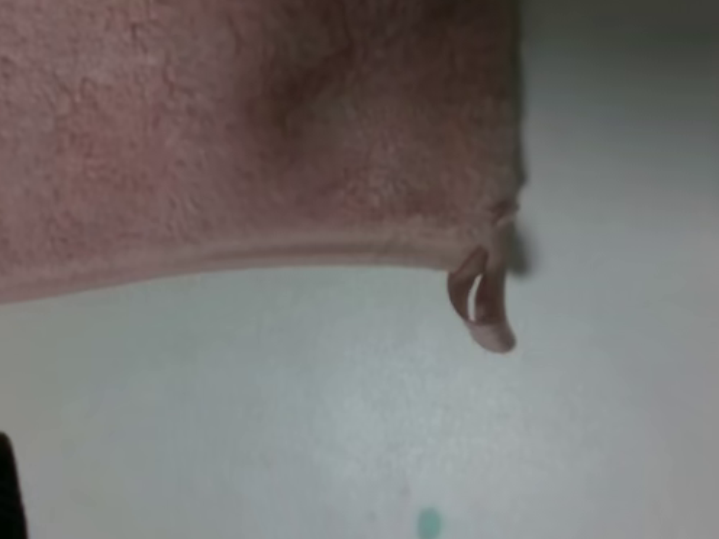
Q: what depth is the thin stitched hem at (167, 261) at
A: 18.8 centimeters
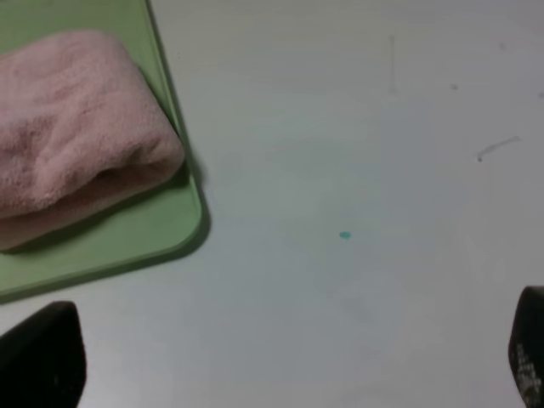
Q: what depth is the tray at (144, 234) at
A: 37.7 centimeters
